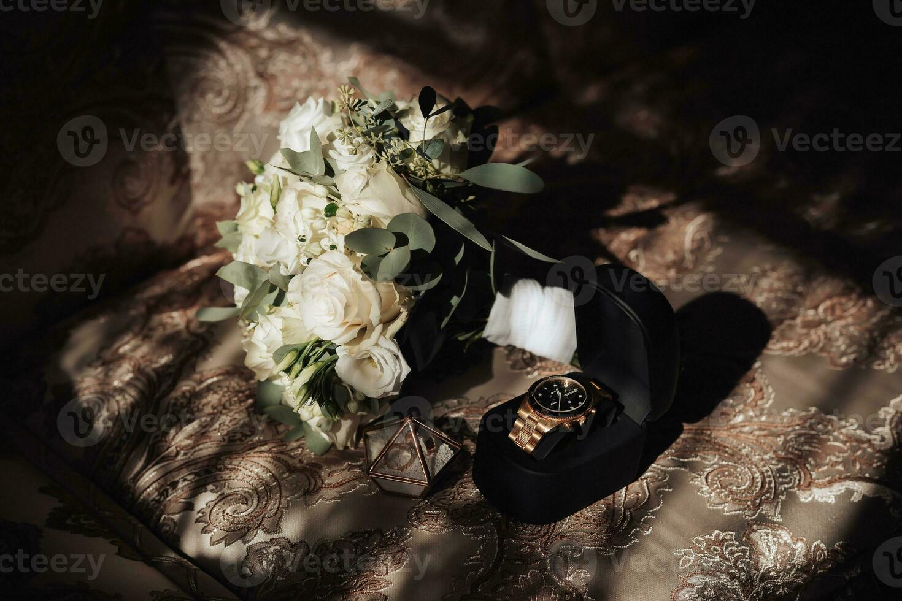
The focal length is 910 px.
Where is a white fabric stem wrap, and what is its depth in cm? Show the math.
Location: (534, 320)
Edges: (491, 305), (575, 334)
Size in pixels = √((575 - 491)² + (334 - 305)²) = 89 px
Actual size ≈ 6.4 cm
Distance = focal length · actual size / size in pixels = 910 · 6.4 / 89 = 65.4 cm
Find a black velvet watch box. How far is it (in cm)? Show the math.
Location: (608, 359)
Edges: (529, 522), (644, 276)
Size in pixels = √((644 - 529)² + (522 - 276)²) = 272 px
Actual size ≈ 16.7 cm
Distance = focal length · actual size / size in pixels = 910 · 16.7 / 272 = 55.9 cm
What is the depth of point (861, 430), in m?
0.61
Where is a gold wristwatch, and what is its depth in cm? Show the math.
Location: (555, 408)
Edges: (508, 435), (598, 384)
Size in pixels = √((598 - 508)² + (435 - 384)²) = 103 px
Actual size ≈ 6.3 cm
Distance = focal length · actual size / size in pixels = 910 · 6.3 / 103 = 55.7 cm
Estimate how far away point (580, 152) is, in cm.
83.8
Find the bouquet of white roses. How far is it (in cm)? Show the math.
Location: (361, 254)
Edges: (288, 438), (428, 89)
Size in pixels = √((428 - 288)² + (438 - 89)²) = 376 px
Actual size ≈ 23.7 cm
Distance = focal length · actual size / size in pixels = 910 · 23.7 / 376 = 57.4 cm
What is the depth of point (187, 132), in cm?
77.3
